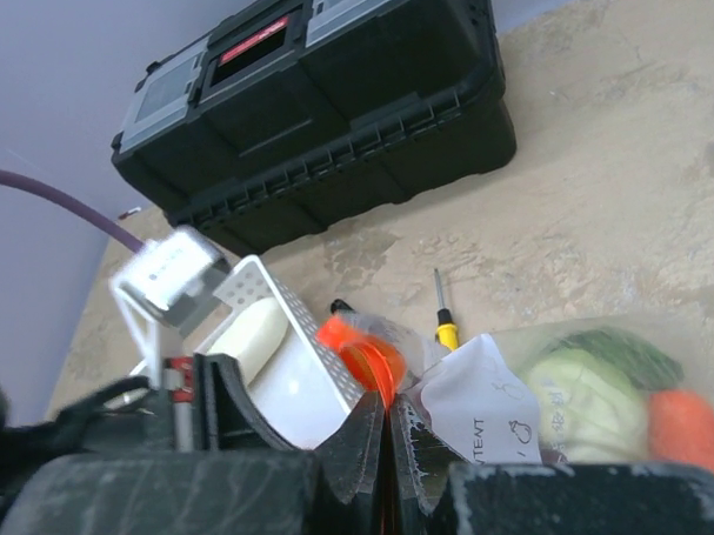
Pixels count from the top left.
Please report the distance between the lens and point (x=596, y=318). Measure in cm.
39.6
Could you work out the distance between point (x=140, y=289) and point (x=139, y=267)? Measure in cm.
1.1
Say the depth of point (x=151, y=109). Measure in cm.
57.3
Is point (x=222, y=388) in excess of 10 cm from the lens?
yes
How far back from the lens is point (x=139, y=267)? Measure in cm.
24.7
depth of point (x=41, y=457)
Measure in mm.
224
